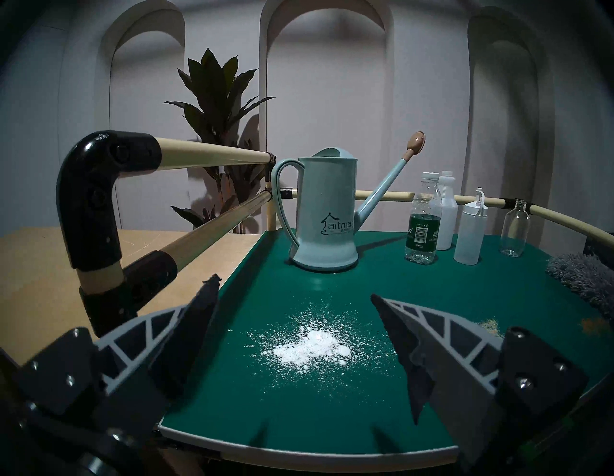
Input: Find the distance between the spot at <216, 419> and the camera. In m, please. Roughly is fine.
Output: 0.17 meters.
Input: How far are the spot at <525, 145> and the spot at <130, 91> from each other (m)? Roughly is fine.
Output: 3.09 meters.
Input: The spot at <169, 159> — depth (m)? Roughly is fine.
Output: 0.18 meters.
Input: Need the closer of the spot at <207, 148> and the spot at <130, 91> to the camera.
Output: The spot at <207, 148>.
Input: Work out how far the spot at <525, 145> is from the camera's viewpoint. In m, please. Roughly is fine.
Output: 1.47 meters.
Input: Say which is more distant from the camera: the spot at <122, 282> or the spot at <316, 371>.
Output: The spot at <316, 371>.
